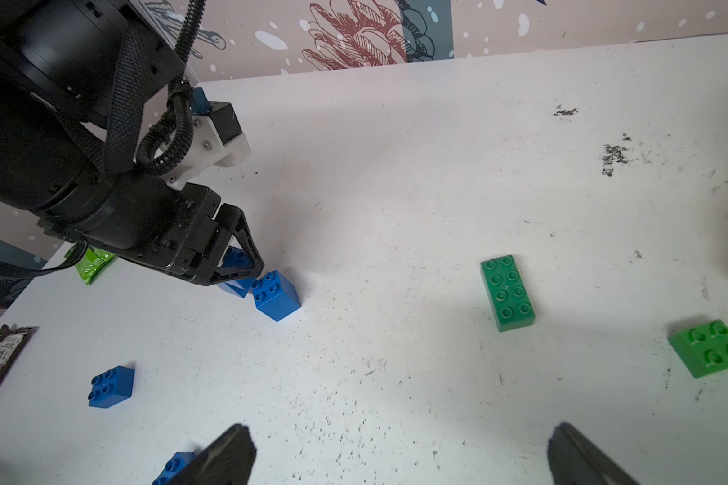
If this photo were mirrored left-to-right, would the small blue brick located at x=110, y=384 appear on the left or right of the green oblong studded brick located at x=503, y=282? Right
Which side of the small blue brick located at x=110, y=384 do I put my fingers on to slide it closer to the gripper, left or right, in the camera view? Left
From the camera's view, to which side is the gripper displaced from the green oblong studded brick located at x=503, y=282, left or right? Left
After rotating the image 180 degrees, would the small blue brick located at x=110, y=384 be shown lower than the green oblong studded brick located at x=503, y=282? No
